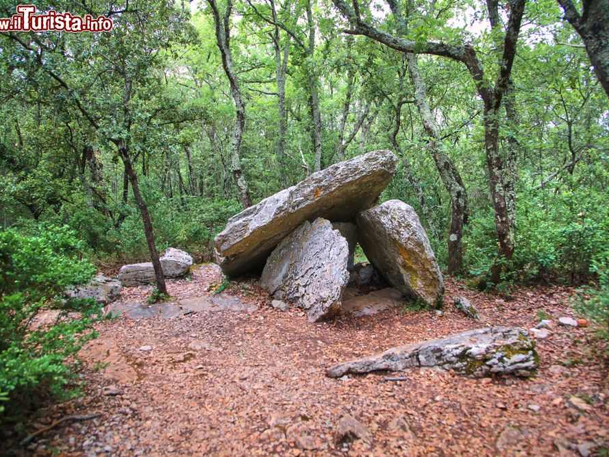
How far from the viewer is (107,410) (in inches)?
130

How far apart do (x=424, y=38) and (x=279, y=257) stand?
4.96m

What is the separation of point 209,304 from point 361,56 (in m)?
8.88

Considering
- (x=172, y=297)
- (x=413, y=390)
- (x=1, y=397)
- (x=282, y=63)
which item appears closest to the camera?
(x=1, y=397)

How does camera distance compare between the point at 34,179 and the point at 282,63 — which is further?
the point at 282,63

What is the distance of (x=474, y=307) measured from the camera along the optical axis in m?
6.01

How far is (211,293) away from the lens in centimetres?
753

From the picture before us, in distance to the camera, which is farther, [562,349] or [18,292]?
[562,349]

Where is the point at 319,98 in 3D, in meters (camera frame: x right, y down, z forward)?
(0.73, -6.18, 15.90)

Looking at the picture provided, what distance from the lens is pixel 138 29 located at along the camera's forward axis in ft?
23.2

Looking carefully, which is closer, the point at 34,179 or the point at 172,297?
the point at 172,297

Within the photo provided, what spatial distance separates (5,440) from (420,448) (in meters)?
3.28

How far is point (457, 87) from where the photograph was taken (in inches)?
447

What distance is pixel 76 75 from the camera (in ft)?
22.9

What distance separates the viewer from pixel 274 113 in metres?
17.5

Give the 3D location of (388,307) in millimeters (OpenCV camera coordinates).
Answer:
(1621, 1521, 6422)

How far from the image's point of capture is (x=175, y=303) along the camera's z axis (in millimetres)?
7035

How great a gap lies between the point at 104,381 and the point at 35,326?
8.54 ft

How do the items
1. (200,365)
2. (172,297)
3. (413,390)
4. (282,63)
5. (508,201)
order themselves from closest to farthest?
(413,390) < (200,365) < (508,201) < (172,297) < (282,63)

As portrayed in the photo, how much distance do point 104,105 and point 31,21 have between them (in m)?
3.25

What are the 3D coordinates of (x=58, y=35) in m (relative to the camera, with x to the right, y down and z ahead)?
(-5.55, -4.37, 7.75)

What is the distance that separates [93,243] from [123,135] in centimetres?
543

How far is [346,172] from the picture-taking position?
648cm
